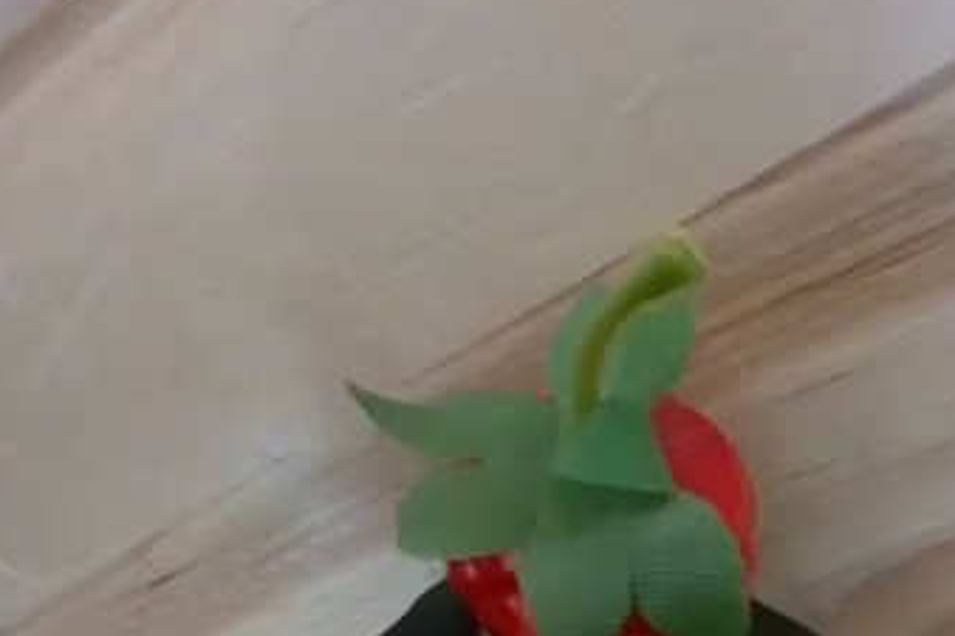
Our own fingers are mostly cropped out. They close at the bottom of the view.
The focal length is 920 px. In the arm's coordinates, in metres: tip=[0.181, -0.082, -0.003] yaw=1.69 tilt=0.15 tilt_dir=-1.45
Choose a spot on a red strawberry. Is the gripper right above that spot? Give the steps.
Red strawberry: pixel (611, 575)
Spot straight below the gripper: (584, 615)
Error right in the picture ≈ 0.004 m
Error up in the picture ≈ 0.016 m
Picture right, in the arm's axes = (cos(yaw), sin(yaw)) = (cos(1.69), sin(1.69)) = (-0.119, 0.993)
Picture up, in the arm's axes = (-sin(yaw), cos(yaw)) = (-0.993, -0.119)
Move = error right · picture right + error up · picture up = 0.004 · (-0.119, 0.993) + 0.016 · (-0.993, -0.119) = (-0.016, 0.002) m
Target = tip + move = (0.181, -0.082) + (-0.016, 0.002) = (0.165, -0.080) m
Distance to move = √((-0.016)² + 0.002²) = 0.016 m
Lined up (within 0.02 m)? 0.016 < 0.02, so yes
